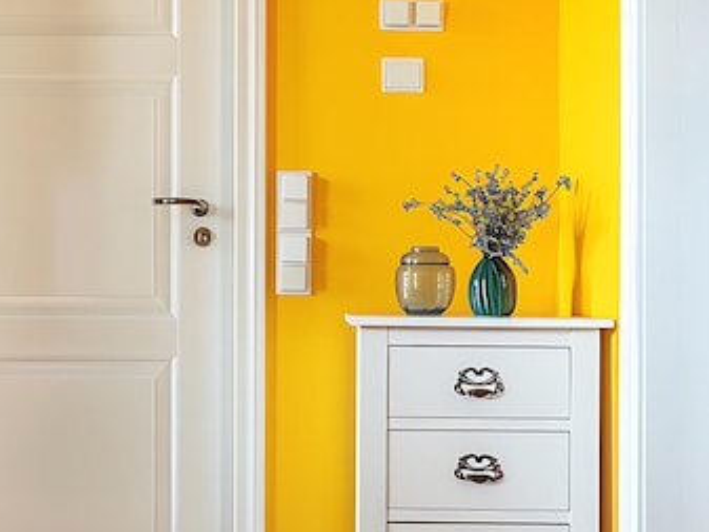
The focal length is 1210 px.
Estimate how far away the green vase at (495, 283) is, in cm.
257.4
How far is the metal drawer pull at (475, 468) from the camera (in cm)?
241.8
